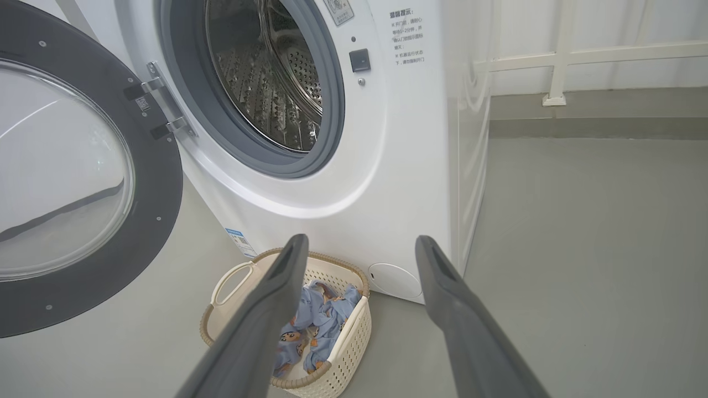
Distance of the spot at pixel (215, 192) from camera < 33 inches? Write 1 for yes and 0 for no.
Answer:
1
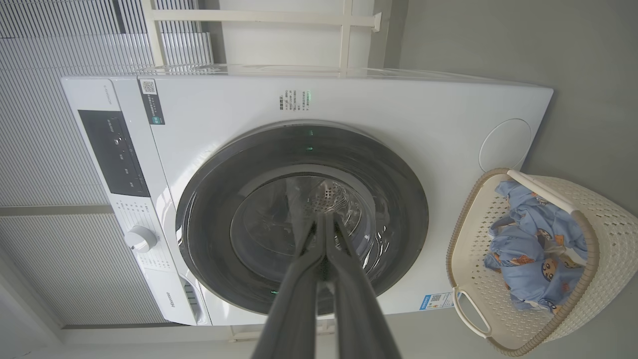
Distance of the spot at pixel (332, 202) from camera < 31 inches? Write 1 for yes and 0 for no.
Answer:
1
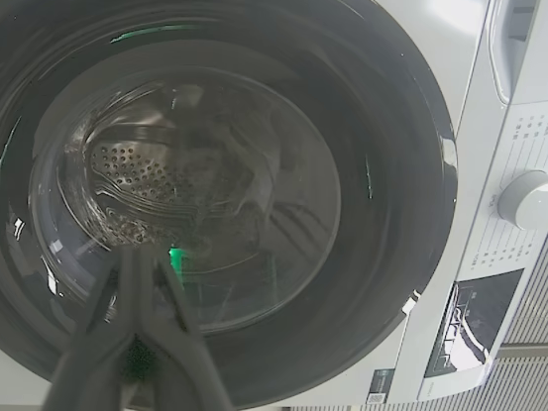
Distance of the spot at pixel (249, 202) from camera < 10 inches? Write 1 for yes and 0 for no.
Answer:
0
